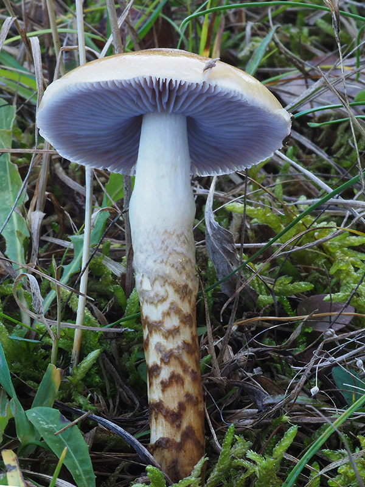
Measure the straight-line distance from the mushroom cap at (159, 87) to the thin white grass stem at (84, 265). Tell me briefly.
Best guess: 0.058 m.

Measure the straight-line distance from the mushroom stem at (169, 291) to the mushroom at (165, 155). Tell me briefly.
Best guess: 0.039 m.

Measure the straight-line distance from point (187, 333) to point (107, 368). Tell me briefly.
Best guess: 0.033 m.

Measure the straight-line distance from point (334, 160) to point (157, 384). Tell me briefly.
Best guess: 0.153 m.

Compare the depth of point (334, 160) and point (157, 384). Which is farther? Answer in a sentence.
Point (334, 160) sits farther back.

